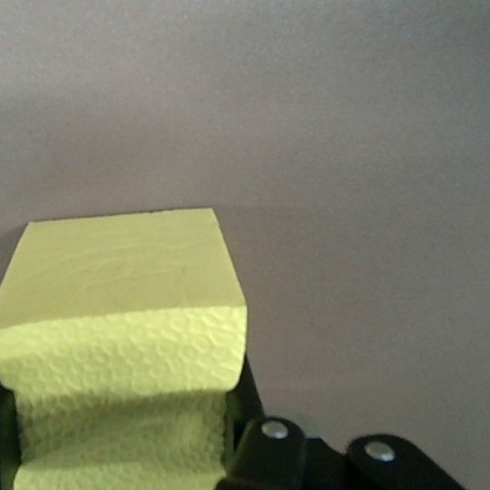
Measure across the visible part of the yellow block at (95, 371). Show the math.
Physical size ≈ 5.5 cm
Edges: (0, 379), (242, 361)
Size in the image = √((242 - 0)² + (379 - 361)²) = 243 px
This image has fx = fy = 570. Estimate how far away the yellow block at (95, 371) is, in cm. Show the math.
Distance = focal length × physical size / size in the image = 570 × 5.5 / 243 = 12.9 cm
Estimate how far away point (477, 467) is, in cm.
21.7
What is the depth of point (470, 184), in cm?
18.6
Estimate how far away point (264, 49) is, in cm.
17.2
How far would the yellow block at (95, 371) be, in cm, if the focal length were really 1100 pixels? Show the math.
Distance = focal length × physical size / size in the image = 1100 × 5.5 / 243 = 24.9 cm
